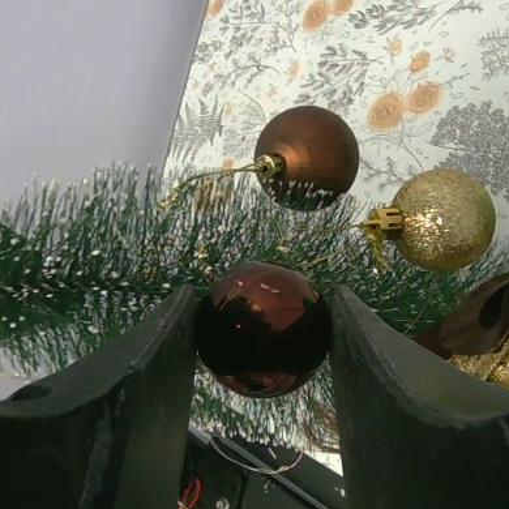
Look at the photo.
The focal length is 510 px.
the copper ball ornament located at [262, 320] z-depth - 12.6 cm
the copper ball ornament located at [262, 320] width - 3.5 cm
